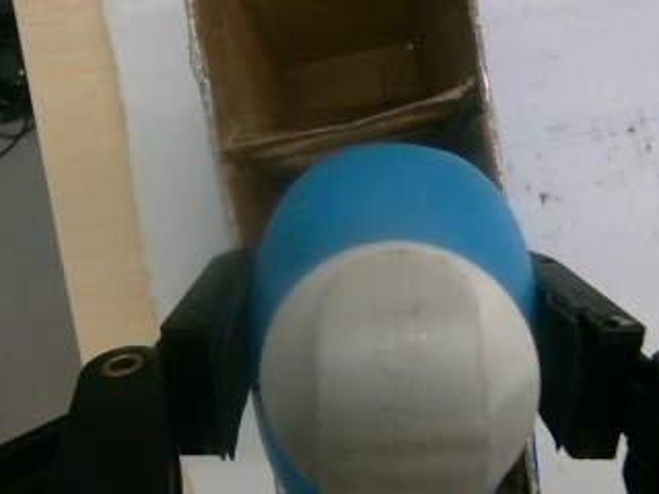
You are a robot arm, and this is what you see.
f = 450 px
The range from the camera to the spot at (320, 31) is 28.3 cm.
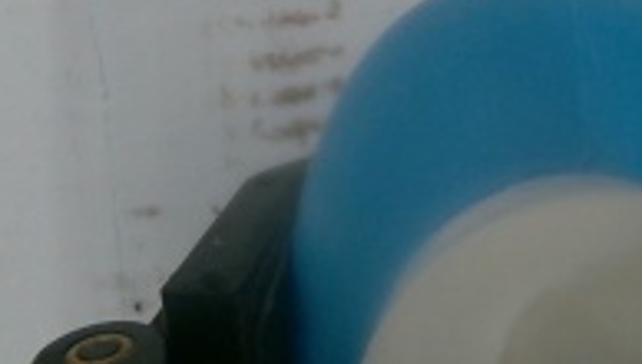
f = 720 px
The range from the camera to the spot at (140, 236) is 24.7 cm.
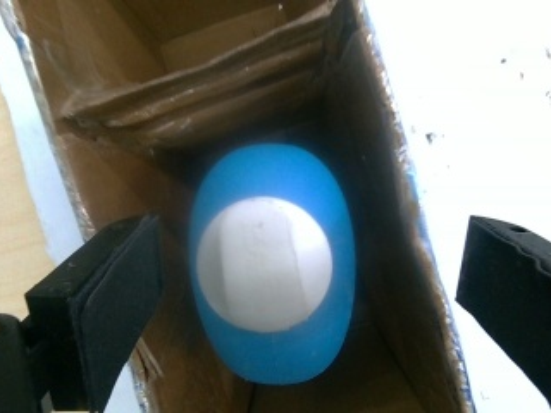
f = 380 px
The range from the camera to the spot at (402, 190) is 11.4 cm.
